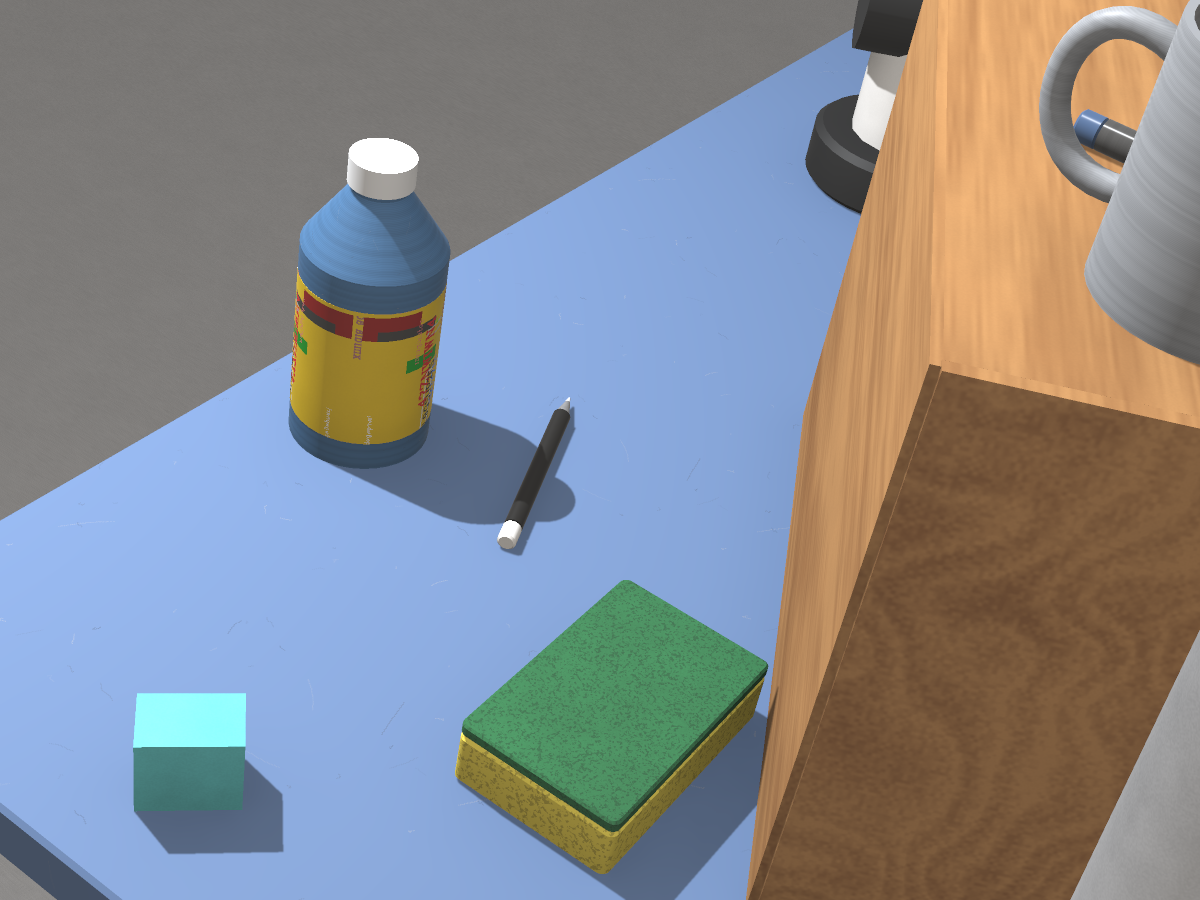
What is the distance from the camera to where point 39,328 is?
225.3 cm

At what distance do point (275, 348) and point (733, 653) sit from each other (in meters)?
1.650

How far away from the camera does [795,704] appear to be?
0.657 metres

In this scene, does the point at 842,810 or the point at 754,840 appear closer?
the point at 842,810

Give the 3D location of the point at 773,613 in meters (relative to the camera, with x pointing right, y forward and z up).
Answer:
(0.078, 0.802, -0.074)

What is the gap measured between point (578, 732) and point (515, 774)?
0.030 meters

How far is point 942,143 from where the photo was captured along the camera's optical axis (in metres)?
0.619

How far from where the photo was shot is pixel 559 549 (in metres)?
0.812

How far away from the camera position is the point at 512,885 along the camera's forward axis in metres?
0.664

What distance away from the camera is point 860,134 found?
109.4 centimetres

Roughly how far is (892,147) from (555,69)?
2.322 metres

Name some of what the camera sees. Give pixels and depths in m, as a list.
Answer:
- sponge (610, 724): 0.691 m
- bottle (368, 315): 0.779 m

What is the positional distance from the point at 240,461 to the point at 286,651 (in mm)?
123

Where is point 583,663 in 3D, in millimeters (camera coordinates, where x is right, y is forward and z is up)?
(-7, 714, -85)

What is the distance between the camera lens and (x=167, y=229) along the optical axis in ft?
8.101

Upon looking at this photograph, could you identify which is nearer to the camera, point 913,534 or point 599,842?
point 913,534

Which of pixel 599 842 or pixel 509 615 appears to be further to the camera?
pixel 509 615

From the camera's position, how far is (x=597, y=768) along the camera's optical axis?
672mm
